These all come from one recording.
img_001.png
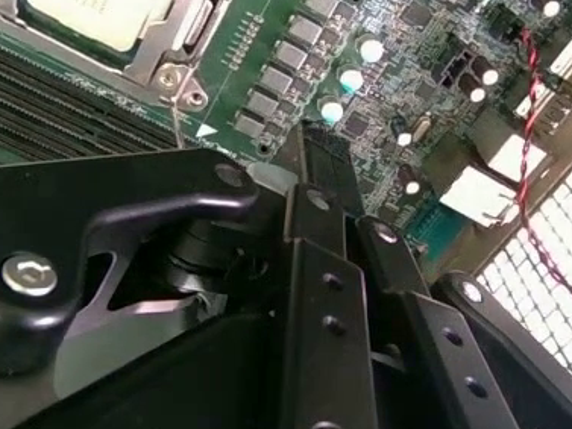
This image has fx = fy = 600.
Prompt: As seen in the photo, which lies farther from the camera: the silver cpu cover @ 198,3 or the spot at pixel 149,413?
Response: silver cpu cover @ 198,3

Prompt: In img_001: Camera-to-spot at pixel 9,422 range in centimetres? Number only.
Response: 6.7

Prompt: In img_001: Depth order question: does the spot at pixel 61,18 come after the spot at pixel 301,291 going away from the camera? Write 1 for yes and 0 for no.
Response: 1

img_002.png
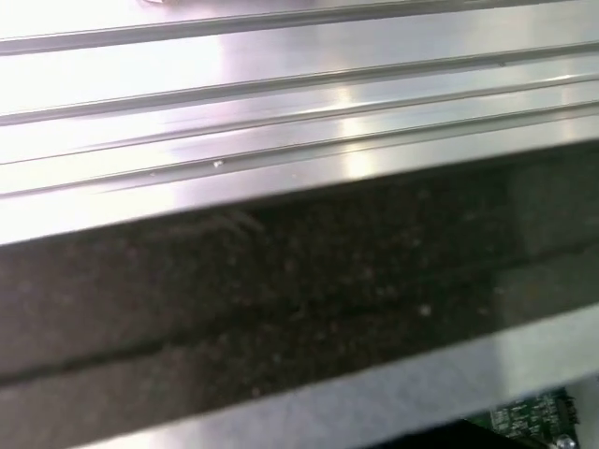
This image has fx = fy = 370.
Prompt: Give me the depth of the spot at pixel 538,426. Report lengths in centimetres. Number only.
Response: 18.3

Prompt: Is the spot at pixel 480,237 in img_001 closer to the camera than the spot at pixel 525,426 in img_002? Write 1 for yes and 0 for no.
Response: 0

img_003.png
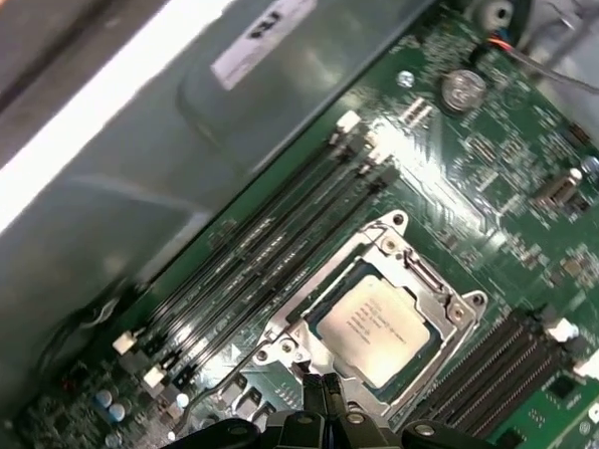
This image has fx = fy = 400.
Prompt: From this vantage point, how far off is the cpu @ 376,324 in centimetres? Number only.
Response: 18.6

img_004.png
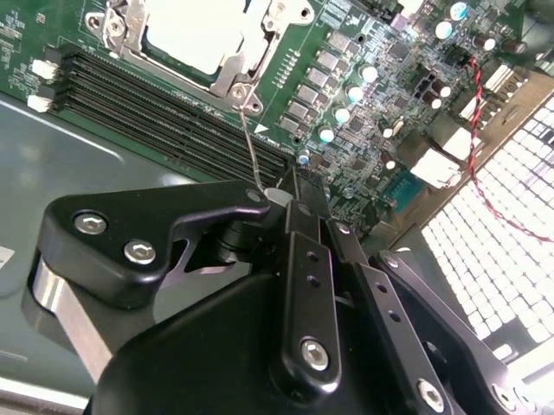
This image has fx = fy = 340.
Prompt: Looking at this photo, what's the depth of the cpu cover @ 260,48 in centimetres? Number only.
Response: 17.8

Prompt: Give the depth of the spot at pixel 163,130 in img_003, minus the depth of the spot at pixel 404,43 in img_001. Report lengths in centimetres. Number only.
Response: -12.2

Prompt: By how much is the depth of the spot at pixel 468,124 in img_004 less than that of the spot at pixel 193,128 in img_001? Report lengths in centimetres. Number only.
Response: 4.3

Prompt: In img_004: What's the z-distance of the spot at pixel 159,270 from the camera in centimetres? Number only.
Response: 7.2

